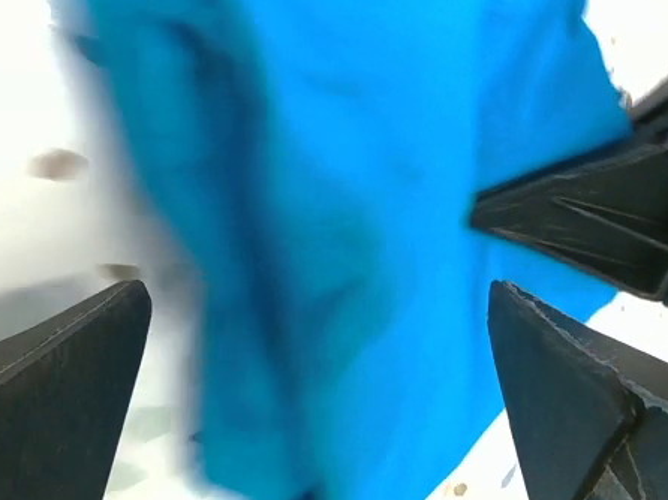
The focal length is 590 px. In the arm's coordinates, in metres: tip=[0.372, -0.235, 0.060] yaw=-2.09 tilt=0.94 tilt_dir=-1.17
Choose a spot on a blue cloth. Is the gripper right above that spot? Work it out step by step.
Blue cloth: at (327, 68)
Spot straight below the gripper: (241, 263)
Offset right in the picture ≈ 0.016 m
Offset up in the picture ≈ 0.058 m
Picture right, in the arm's axes = (cos(yaw), sin(yaw)) = (cos(-2.09), sin(-2.09)) = (-0.496, -0.868)
Picture up, in the arm's axes = (-sin(yaw), cos(yaw)) = (0.868, -0.496)
Move = offset right * picture right + offset up * picture up = 0.016 * (-0.496, -0.868) + 0.058 * (0.868, -0.496) = (0.042, -0.043) m
Goal = tip + move = (0.372, -0.235) + (0.042, -0.043) = (0.414, -0.278) m
Distance to move = sqrt(0.042^2 + (-0.043)^2) = 0.060 m
Lined up (within 0.02 m)? 0.060 >= 0.02, so no
